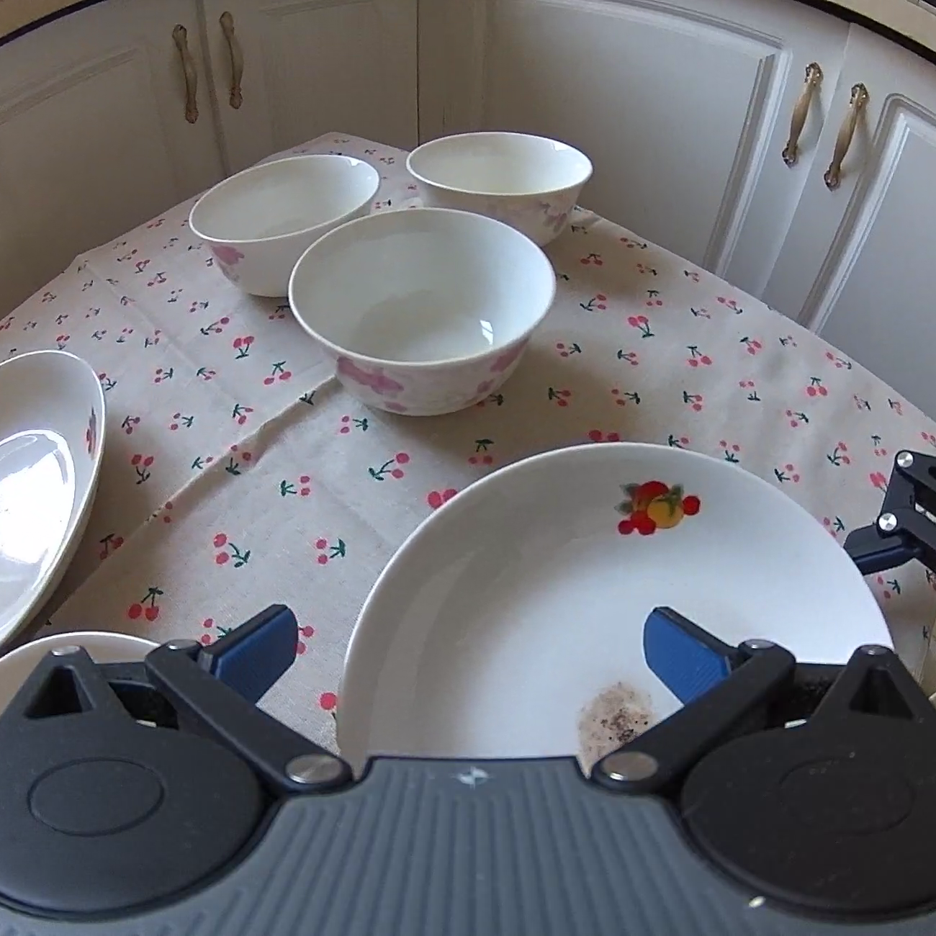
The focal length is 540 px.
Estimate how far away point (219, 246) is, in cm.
22.5
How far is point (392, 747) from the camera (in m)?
0.14
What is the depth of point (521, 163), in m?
0.31
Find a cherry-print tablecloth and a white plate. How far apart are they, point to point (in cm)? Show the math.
Cherry-print tablecloth: at (248, 504), depth ≈ 20.1 cm
White plate: at (550, 576), depth ≈ 17.2 cm
Gap in the image plane ≈ 11.7 cm
Depth gap = 20.1 − 17.2 = 2.9 cm
Total distance = √(gap in the image plane² + depth gap²) = √(11.7² + 2.9²) = 12.1 cm
